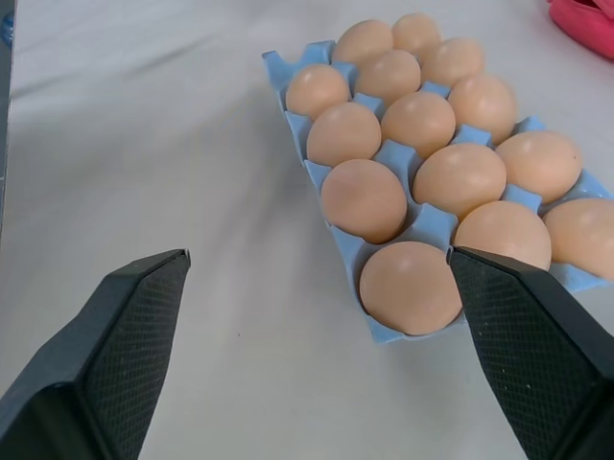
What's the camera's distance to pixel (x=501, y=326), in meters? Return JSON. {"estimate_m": 0.077}
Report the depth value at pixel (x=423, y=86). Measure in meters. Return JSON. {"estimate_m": 0.234}
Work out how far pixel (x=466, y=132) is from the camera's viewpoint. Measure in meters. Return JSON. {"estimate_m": 0.204}
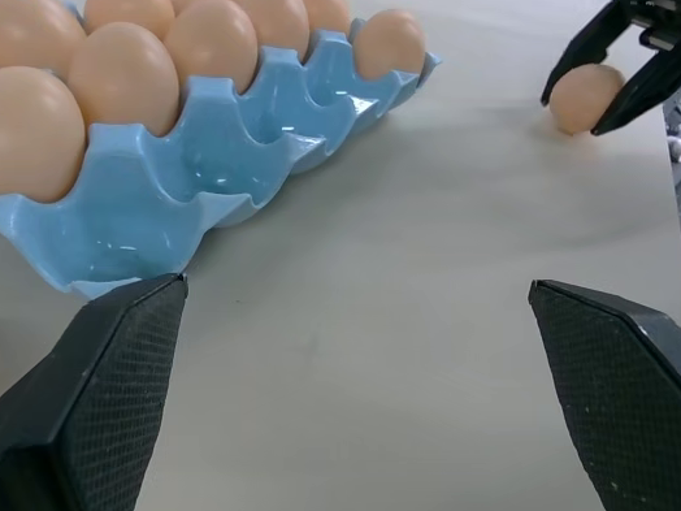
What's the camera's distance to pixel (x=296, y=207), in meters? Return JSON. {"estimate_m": 0.205}
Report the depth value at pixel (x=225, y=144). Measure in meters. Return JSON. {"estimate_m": 0.185}
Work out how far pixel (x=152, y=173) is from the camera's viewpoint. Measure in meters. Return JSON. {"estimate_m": 0.160}
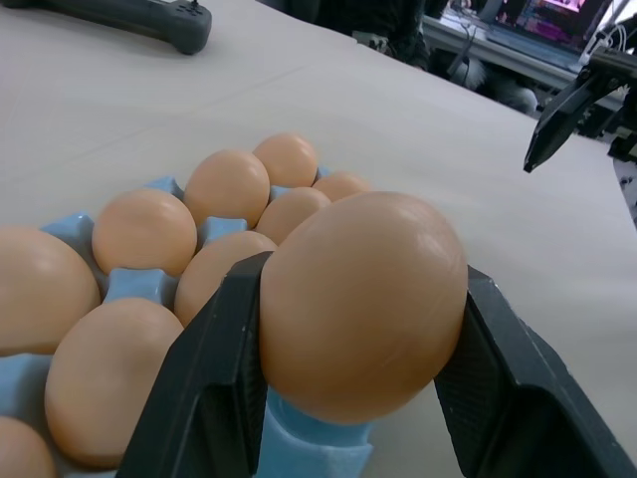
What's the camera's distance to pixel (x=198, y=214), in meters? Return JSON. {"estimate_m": 0.175}
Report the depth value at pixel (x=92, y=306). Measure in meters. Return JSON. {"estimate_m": 0.134}
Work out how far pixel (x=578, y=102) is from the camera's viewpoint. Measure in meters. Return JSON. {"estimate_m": 0.239}
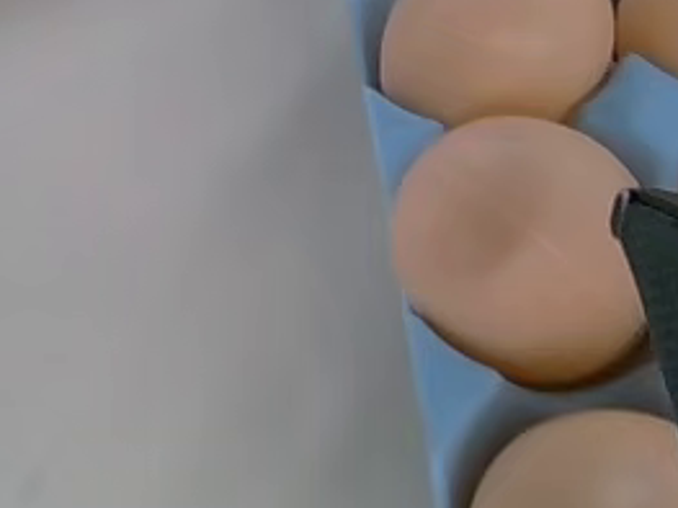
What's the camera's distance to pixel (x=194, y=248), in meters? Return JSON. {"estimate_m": 0.204}
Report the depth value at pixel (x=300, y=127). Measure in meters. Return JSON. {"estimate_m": 0.223}
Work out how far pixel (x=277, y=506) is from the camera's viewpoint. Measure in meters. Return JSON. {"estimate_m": 0.177}
